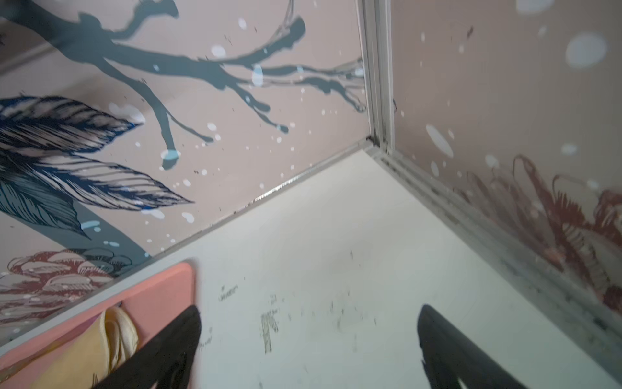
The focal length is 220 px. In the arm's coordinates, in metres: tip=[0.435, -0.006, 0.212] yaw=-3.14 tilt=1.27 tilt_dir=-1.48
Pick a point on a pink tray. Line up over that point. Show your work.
Pink tray: pixel (158, 299)
Going straight down, the gripper lands at: (361, 385)
Gap right in the picture ≈ -0.322 m
Gap up in the picture ≈ 0.112 m
Picture right, in the arm's axes = (cos(yaw), sin(yaw)) = (cos(-3.14), sin(-3.14)) = (-1.000, -0.002)
Picture up, in the arm's axes = (-sin(yaw), cos(yaw)) = (0.002, -1.000)
Move = gap right · picture right + gap up · picture up = -0.322 · (-1.000, -0.002) + 0.112 · (0.002, -1.000) = (0.322, -0.111) m
Target = tip + move = (0.435, -0.006) + (0.322, -0.111) = (0.757, -0.117) m
Distance to move = √(0.322² + (-0.111)²) = 0.341 m
Already lined up (within 0.02 m)? 0.341 ≥ 0.02, so no
